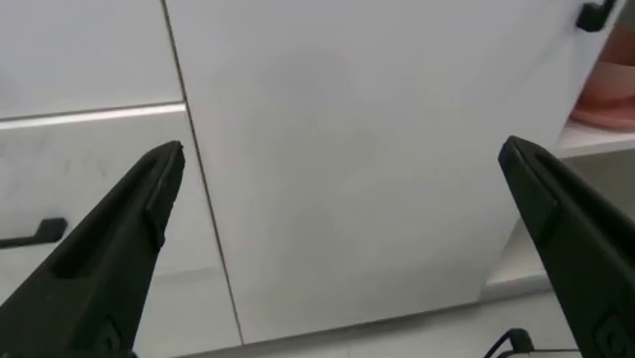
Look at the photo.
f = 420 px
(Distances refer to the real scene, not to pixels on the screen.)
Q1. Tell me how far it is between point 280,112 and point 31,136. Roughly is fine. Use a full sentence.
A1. The 3D distance between point 280,112 and point 31,136 comes to 8 inches.

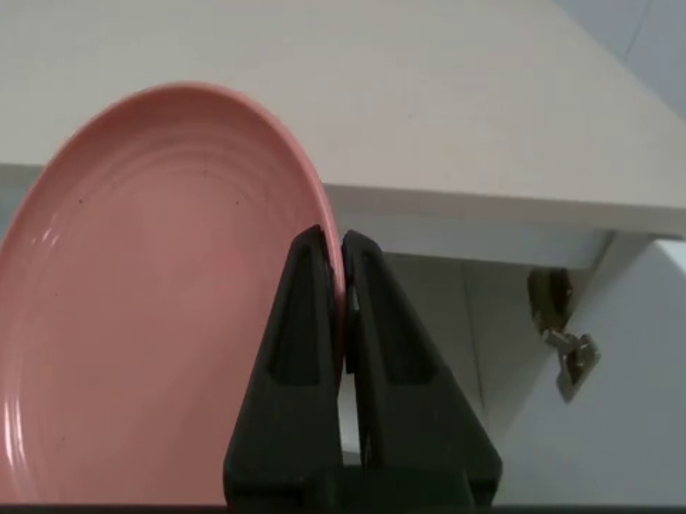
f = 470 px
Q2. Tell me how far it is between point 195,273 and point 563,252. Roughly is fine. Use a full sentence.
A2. The 3D distance between point 195,273 and point 563,252 comes to 9 inches.

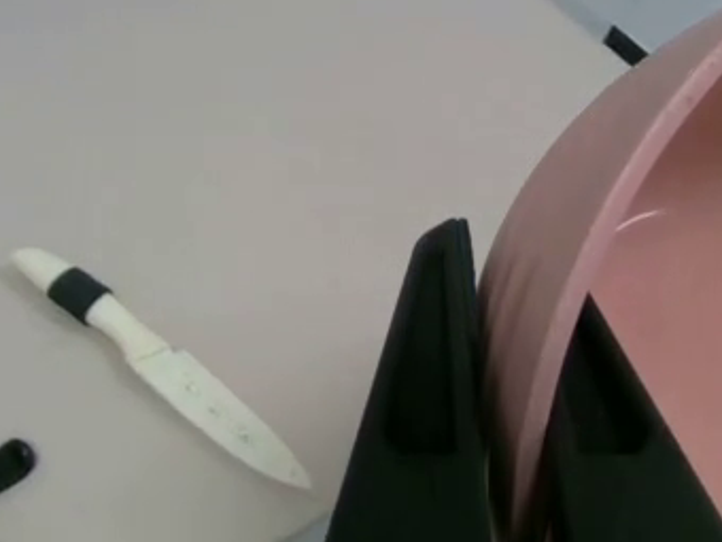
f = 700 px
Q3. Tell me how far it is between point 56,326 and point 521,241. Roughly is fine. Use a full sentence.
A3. The 3D distance between point 56,326 and point 521,241 comes to 12 inches.

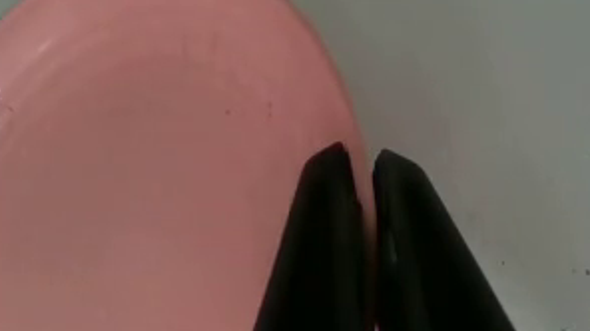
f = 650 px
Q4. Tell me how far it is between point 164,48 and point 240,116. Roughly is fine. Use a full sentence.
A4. The 3D distance between point 164,48 and point 240,116 comes to 1 inch.

